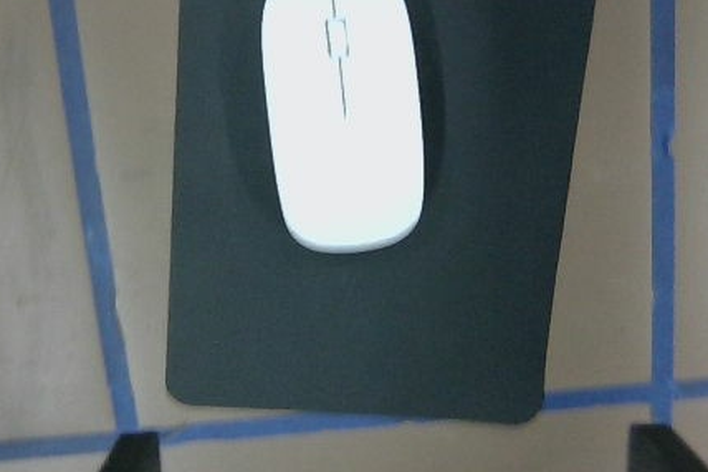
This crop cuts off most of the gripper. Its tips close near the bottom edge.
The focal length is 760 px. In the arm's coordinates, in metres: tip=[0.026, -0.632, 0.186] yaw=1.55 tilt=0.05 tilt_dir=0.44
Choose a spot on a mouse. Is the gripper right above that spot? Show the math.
Mouse: pixel (341, 90)
Going straight down, the gripper lands at: (353, 249)
Error right in the image ≈ -0.004 m
Error up in the image ≈ 0.069 m
Image right, in the arm's axes = (cos(yaw), sin(yaw)) = (cos(1.55), sin(1.55)) = (0.021, 1.000)
Image up, in the arm's axes = (-sin(yaw), cos(yaw)) = (-1.000, 0.021)
Move = error right × image right + error up × image up = -0.004 × (0.021, 1.000) + 0.069 × (-1.000, 0.021) = (-0.069, -0.003) m
Goal = tip + move = (0.026, -0.632) + (-0.069, -0.003) = (-0.043, -0.635) m
Distance to move = √((-0.069)² + (-0.003)²) = 0.069 m
Lined up (within 0.02 m)? 0.069 ≥ 0.02, so no
